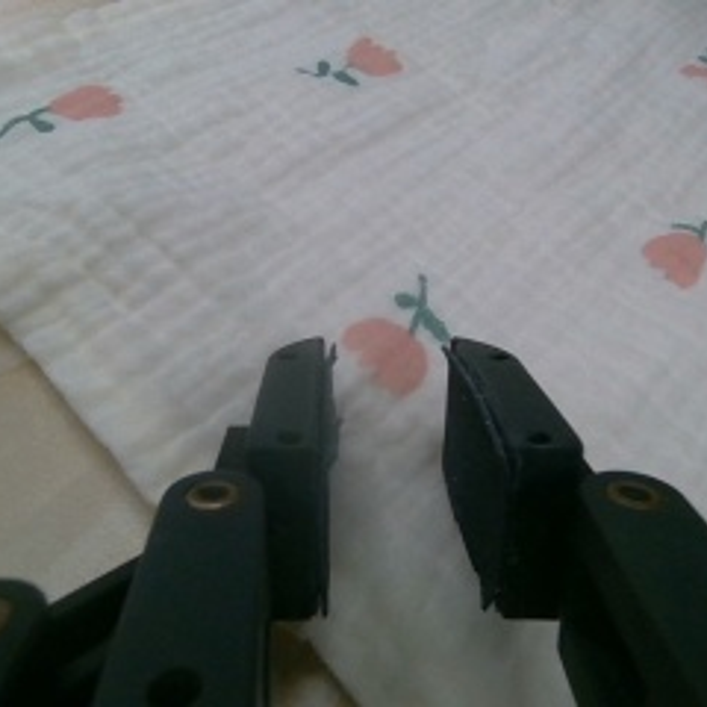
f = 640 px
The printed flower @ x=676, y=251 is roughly 1.6 cm across.
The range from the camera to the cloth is 14.5 cm.
